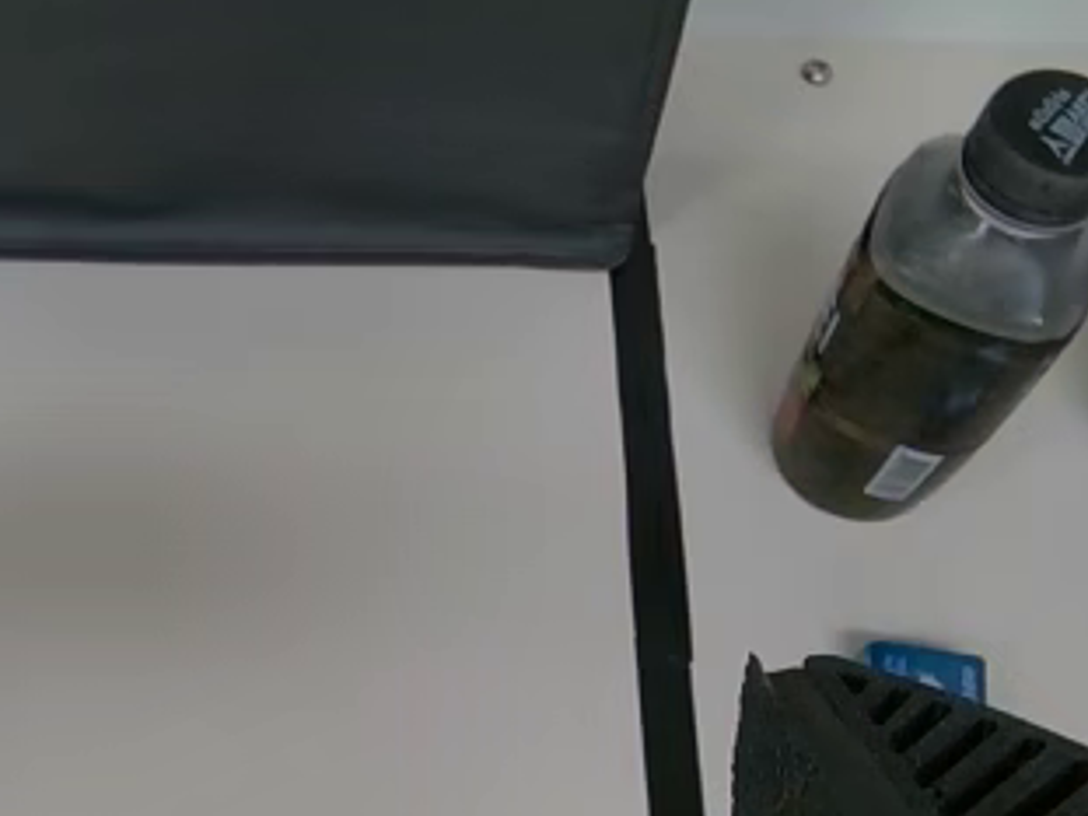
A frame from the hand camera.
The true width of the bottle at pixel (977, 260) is 65 mm.
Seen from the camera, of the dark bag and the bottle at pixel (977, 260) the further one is the dark bag.
